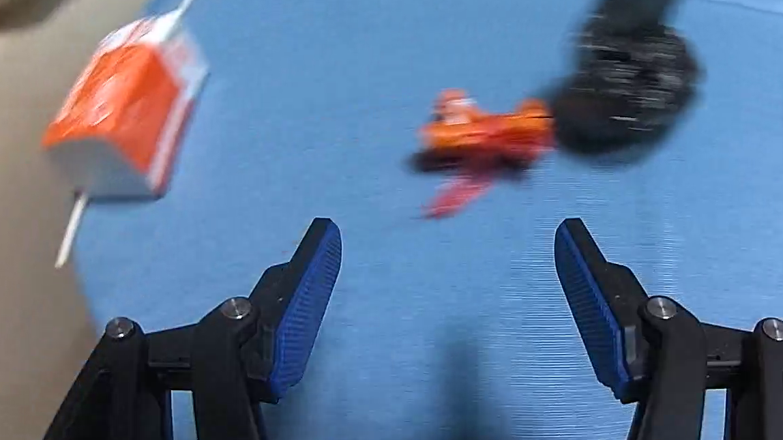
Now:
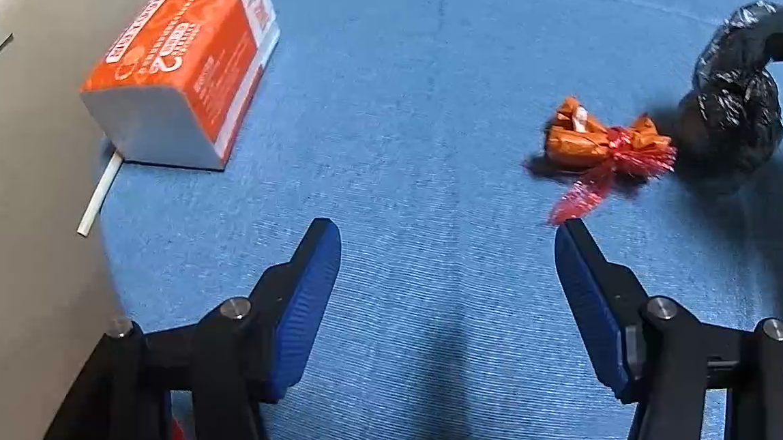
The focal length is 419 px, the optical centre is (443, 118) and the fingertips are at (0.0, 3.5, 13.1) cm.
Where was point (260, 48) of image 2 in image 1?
[184, 85]
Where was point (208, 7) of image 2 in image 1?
[130, 59]
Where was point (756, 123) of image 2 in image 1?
[648, 90]
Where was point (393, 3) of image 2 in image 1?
[321, 19]
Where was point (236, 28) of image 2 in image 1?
[155, 73]
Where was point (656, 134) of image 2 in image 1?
[540, 115]
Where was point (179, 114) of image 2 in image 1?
[114, 156]
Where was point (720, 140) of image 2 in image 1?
[612, 111]
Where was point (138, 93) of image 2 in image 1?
[81, 142]
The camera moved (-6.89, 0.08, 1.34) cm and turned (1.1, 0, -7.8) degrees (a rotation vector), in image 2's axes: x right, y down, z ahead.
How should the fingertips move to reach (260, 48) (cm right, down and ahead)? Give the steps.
Same point in image 1: (184, 85)
Lens distortion: too large to triangulate
Depth by eye ≈ 27.7 cm
Right of the camera ≈ -13.1 cm
Down from the camera ≈ -5.0 cm
Offset = (right, down, depth) - fingertips = (-13.1, -5.0, 27.7) - (0.0, 3.5, 13.1) = (-13.1, -8.5, 14.6) cm
Would the fingertips close on that exact spot? no
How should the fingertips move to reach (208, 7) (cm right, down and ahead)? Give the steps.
Same point in image 1: (130, 59)
Lens distortion: too large to triangulate
Depth by eye ≈ 22.1 cm
Right of the camera ≈ -14.4 cm
Down from the camera ≈ -6.7 cm
Offset = (right, down, depth) - fingertips = (-14.4, -6.7, 22.1) - (0.0, 3.5, 13.1) = (-14.4, -10.2, 9.0) cm
Would the fingertips close on that exact spot? no
